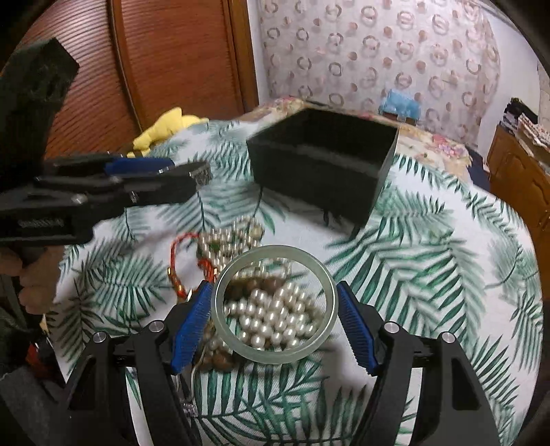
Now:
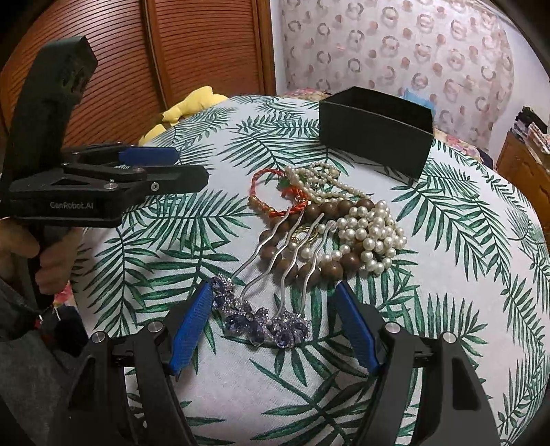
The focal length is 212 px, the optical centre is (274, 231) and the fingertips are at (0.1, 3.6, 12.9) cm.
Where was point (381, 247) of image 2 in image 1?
[279, 339]
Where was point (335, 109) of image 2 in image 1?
[262, 150]
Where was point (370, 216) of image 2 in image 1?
[268, 304]
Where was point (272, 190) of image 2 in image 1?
[191, 258]
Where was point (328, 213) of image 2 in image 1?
[232, 293]
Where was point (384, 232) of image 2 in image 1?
[282, 325]
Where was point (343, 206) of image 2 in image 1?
[249, 286]
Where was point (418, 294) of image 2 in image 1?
[325, 386]
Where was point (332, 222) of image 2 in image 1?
[232, 306]
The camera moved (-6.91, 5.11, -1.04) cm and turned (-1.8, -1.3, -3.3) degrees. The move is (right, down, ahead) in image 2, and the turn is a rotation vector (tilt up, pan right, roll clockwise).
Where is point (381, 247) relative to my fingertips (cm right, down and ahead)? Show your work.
Match in image 1: (279, 339)
Lens distortion: too large to triangulate
Depth by eye ≈ 12.7 cm
Right of the camera ≈ 7.1 cm
Down from the camera ≈ 1.1 cm
From the fingertips = (right, down, depth) - fingertips = (7.1, 1.1, 12.7) - (0.1, 3.6, 12.9) = (7.0, -2.5, -0.2) cm
Would the fingertips close on that exact spot? no
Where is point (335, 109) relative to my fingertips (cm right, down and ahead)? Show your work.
Match in image 1: (262, 150)
Lens distortion: too large to triangulate
Depth by eye ≈ 19.3 cm
Right of the camera ≈ 6.6 cm
Down from the camera ≈ -13.1 cm
From the fingertips = (right, down, depth) - fingertips = (6.6, -13.1, 19.3) - (0.1, 3.6, 12.9) = (6.5, -16.7, 6.4) cm
Would the fingertips close on that exact spot? no
